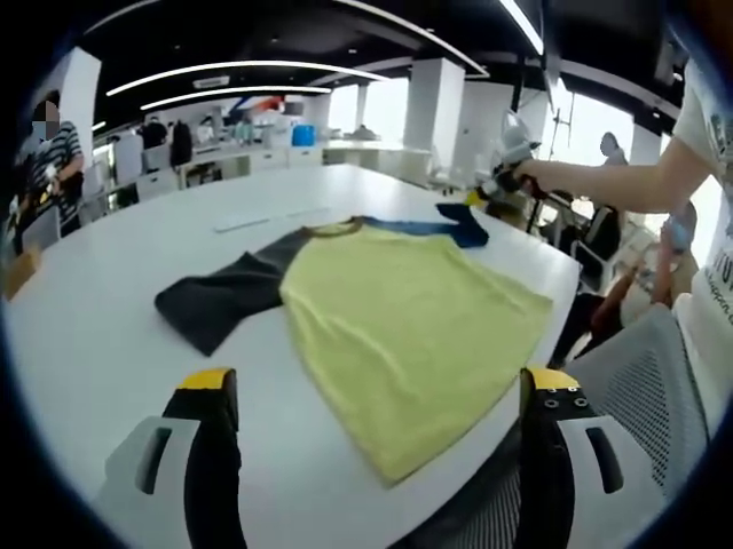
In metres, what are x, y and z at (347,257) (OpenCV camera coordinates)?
(-0.046, -0.018, 0.385)

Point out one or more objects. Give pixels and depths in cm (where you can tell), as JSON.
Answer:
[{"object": "white tabletop", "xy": [104, 309]}, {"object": "shirt", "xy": [388, 303], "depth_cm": 30.4}]

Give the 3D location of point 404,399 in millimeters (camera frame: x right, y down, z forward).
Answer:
(25, 115, 192)

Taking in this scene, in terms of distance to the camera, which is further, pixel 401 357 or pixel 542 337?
pixel 542 337

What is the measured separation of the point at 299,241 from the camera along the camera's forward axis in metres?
0.419

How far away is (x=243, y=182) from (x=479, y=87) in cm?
517.9

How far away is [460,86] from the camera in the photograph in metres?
3.528

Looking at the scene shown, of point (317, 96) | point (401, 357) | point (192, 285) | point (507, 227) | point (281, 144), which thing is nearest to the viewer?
point (401, 357)

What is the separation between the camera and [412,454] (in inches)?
5.80

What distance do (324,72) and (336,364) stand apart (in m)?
7.007

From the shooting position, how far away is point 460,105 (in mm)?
3770

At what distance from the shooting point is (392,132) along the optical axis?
4.902 metres

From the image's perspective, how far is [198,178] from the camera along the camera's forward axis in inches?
135.99

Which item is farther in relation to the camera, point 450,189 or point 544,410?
point 450,189

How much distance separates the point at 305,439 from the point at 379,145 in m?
3.565

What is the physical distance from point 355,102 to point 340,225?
6323 mm

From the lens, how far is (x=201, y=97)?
361.3 centimetres

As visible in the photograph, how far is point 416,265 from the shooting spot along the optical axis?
1.272ft
